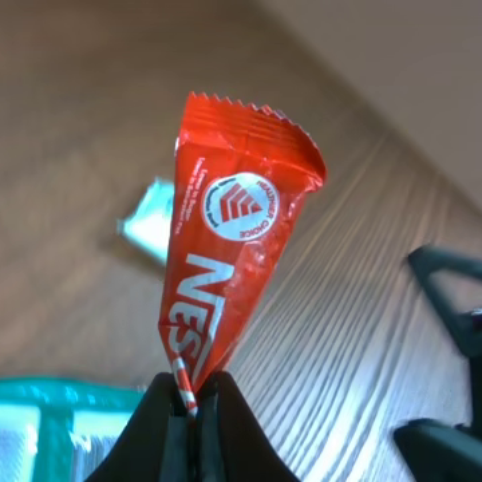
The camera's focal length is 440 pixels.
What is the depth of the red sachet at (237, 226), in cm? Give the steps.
Physical size ≈ 5.5 cm
Opposite edges: (210, 372), (261, 107)
Size in pixels = √((261 − 210)² + (372 − 107)²) = 270 px
Distance = focal length × physical size / size in pixels = 440 × 5.5 / 270 = 9.0 cm
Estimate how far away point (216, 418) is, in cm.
7.9
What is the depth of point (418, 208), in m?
0.596
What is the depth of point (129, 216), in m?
0.377
